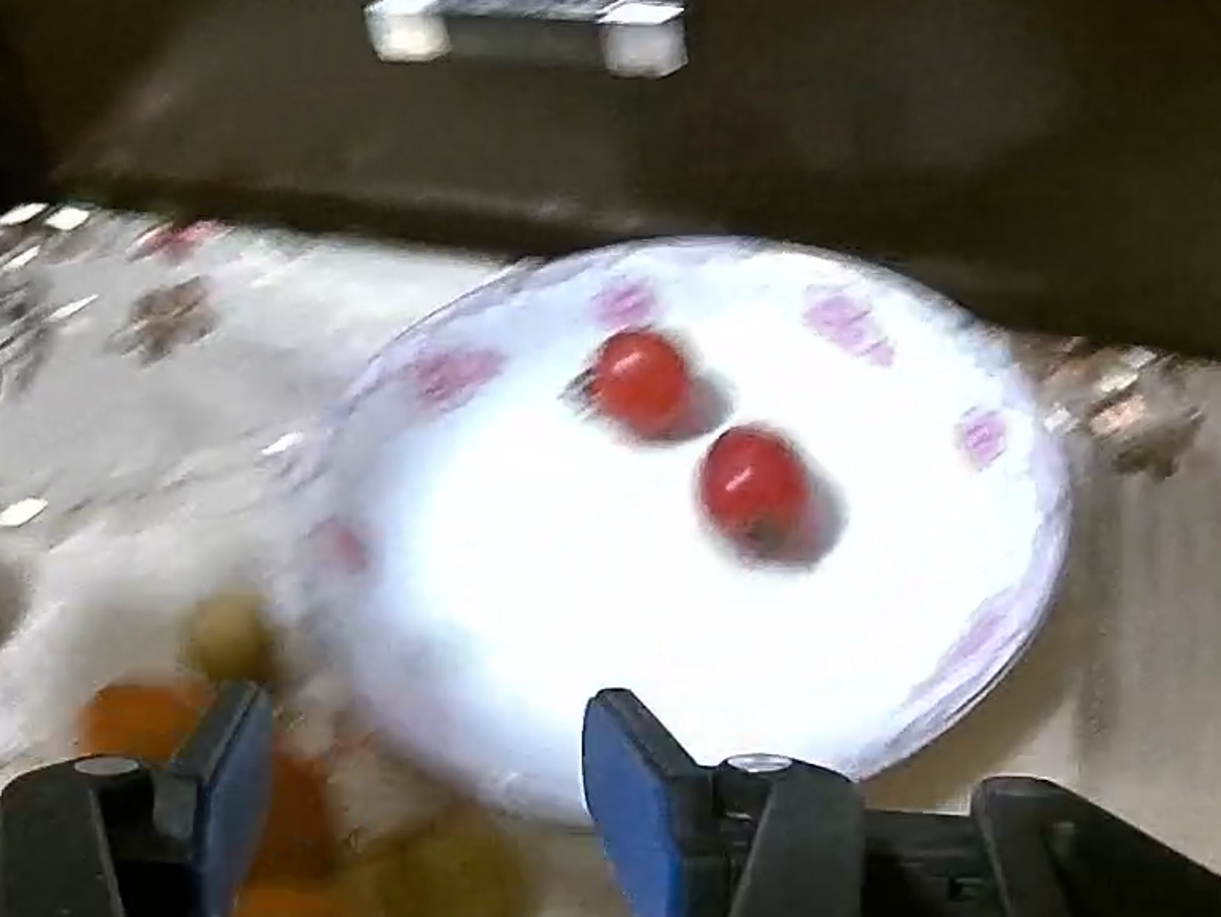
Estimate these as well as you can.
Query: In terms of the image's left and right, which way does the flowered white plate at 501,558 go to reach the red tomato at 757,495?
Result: right
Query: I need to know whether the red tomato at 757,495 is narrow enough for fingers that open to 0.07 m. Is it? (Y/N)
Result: Y
